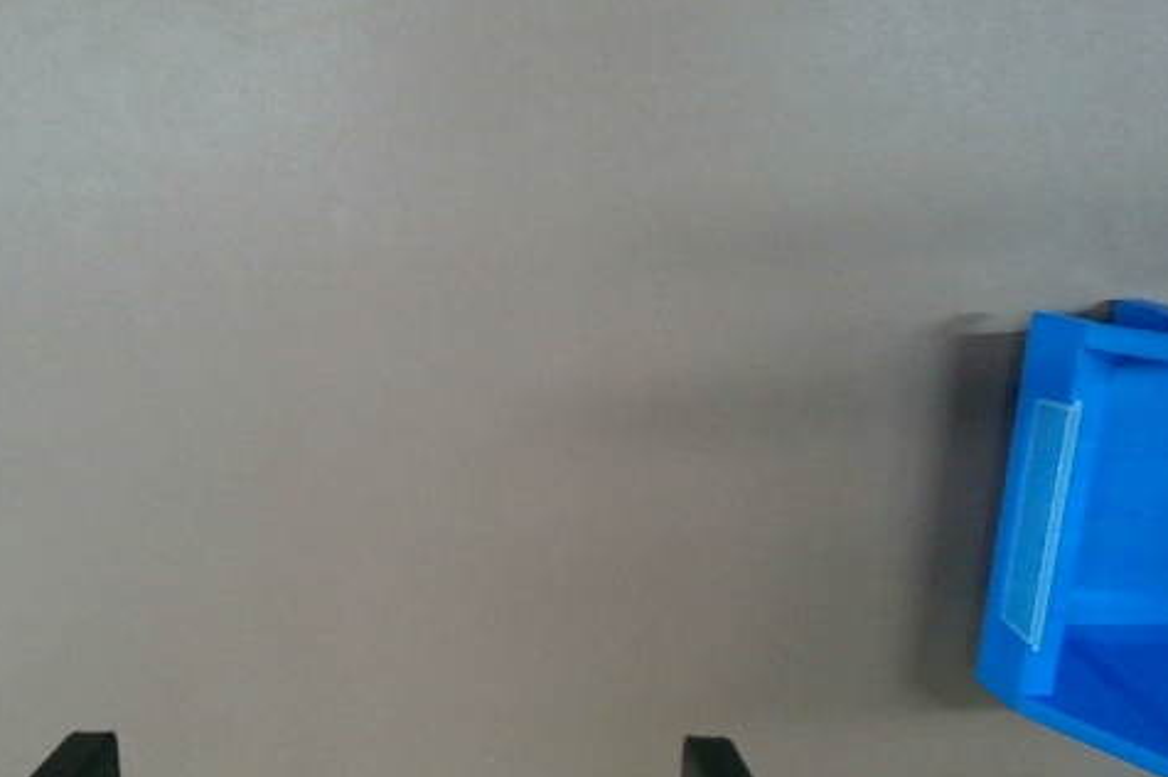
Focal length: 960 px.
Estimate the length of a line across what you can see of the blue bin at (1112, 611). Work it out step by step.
Real size ≈ 24.8 cm
Opposite edges: (1110, 320), (1110, 751)
Size in the image = 751 - 320 = 431 px
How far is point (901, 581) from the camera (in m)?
0.63
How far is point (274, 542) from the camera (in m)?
0.65
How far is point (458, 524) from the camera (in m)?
0.64
